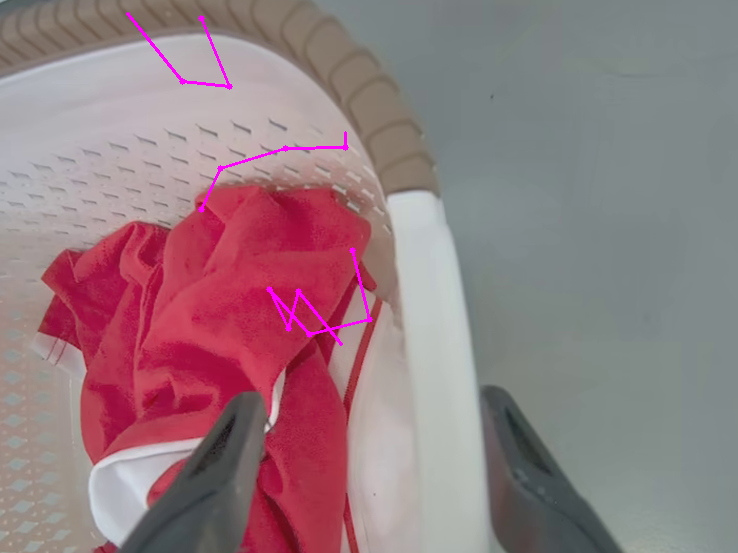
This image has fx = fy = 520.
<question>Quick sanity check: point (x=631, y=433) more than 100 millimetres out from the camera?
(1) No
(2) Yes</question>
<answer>2</answer>
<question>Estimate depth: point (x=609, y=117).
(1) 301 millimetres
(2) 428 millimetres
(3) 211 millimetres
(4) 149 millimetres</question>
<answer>3</answer>
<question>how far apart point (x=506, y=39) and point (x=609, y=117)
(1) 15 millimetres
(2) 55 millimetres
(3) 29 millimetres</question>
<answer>2</answer>
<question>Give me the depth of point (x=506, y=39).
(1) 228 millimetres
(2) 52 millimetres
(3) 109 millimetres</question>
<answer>1</answer>
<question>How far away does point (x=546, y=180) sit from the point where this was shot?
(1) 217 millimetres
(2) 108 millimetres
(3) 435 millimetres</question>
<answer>1</answer>
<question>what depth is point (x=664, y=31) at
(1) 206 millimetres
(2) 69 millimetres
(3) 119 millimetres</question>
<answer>1</answer>
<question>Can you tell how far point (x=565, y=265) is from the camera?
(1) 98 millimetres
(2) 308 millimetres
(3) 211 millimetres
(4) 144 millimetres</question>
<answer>3</answer>
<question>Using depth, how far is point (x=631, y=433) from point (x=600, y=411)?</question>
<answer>14 millimetres.</answer>
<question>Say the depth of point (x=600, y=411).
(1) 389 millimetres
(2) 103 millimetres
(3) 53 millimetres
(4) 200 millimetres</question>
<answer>4</answer>
